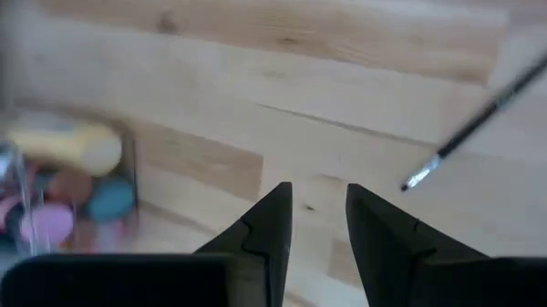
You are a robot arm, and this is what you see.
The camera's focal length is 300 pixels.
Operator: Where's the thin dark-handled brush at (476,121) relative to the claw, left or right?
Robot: For the thin dark-handled brush at (476,121), it's right.
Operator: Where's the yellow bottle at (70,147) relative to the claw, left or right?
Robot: For the yellow bottle at (70,147), it's left.
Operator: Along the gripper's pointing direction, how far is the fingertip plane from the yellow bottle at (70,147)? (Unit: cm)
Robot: The yellow bottle at (70,147) is 16.4cm ahead.
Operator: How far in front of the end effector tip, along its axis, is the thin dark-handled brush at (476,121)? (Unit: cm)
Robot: That'd be 8.7cm.
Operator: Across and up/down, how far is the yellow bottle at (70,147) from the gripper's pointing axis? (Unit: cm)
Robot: Move the gripper 22.1cm left and 4.4cm down.
